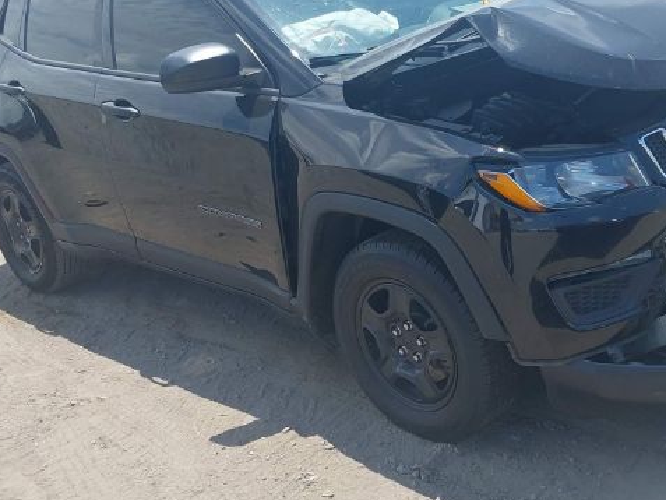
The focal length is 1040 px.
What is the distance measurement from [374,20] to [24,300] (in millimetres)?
3065

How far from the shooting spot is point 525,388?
3964 millimetres

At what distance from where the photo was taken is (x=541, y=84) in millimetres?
3512

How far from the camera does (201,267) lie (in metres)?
4.73

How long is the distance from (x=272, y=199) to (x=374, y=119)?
2.14 feet

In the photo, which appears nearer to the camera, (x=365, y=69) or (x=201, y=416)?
(x=365, y=69)

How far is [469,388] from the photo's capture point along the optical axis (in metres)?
3.64

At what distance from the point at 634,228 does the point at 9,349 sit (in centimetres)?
363

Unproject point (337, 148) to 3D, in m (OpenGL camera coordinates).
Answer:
(0.02, 0.37, -3.77)

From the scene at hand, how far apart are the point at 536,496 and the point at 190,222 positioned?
1949 millimetres

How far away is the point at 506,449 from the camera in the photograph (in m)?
3.85

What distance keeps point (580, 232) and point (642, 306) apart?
34cm

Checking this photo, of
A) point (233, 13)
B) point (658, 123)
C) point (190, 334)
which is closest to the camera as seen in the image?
point (658, 123)

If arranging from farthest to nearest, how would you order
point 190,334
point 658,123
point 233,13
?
point 190,334, point 233,13, point 658,123

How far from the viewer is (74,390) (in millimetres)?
5037

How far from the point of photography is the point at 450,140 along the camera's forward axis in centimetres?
344

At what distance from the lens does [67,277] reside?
239 inches

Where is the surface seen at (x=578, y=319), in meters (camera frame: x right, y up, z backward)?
(0.79, -0.22, -3.32)

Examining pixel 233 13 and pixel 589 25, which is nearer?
pixel 589 25

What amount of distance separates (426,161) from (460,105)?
0.81ft

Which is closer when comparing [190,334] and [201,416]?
[201,416]

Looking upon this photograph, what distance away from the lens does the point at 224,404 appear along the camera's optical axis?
15.1 feet

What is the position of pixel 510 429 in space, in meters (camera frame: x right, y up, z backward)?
(0.67, -0.68, -3.96)
